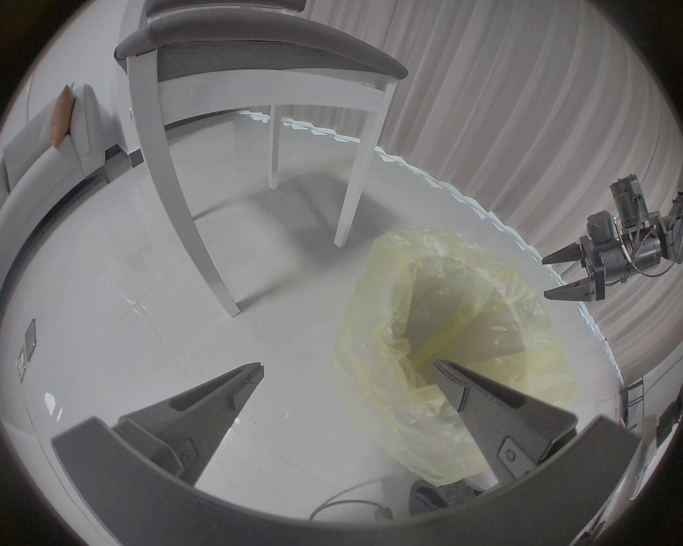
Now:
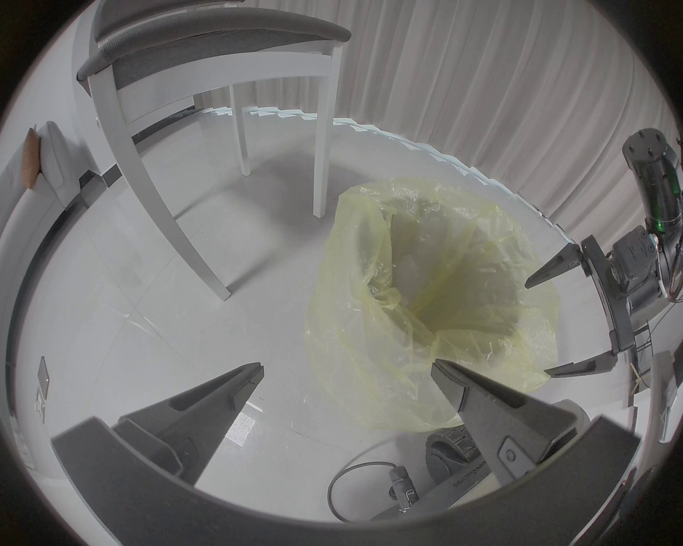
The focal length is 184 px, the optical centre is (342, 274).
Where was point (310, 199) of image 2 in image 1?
[332, 226]
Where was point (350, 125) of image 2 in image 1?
[379, 154]
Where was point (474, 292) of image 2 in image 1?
[484, 353]
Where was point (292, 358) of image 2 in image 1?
[293, 388]
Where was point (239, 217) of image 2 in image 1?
[259, 231]
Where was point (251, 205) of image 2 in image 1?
[273, 221]
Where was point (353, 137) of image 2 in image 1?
[380, 167]
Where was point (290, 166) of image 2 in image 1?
[317, 187]
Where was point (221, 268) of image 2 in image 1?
[234, 282]
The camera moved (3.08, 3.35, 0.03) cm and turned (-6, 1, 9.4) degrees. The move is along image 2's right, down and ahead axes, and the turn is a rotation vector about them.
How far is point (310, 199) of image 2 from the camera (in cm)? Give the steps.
Same point in image 1: (332, 226)
Lens distortion: small
Corrected for the turn = (332, 226) rotated by (6, -1, -9.4) degrees = (319, 207)
Shift in x = 319 − 310 = 9 px, too small to triangulate
Depth by eye ≈ 55.9 cm
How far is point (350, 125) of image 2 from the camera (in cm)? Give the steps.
Same point in image 1: (379, 154)
Lens distortion: too large to triangulate
Depth by eye ≈ 108.7 cm
